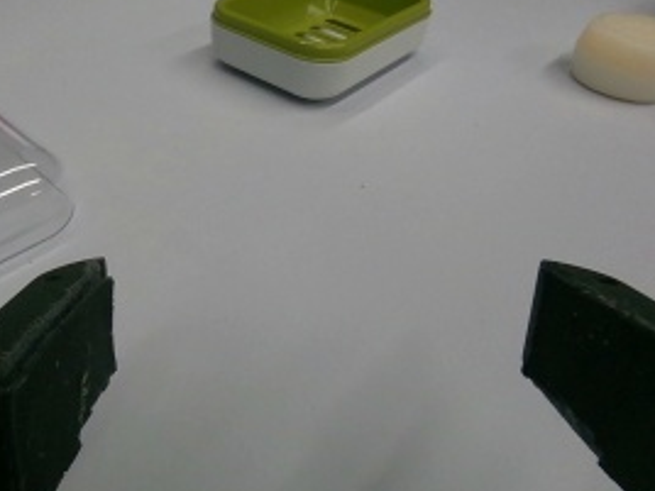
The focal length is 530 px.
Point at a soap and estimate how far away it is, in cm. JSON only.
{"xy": [634, 54], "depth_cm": 32.2}
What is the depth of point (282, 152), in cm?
27.3
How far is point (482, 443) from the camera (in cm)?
16.9
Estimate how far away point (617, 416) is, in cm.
7.9
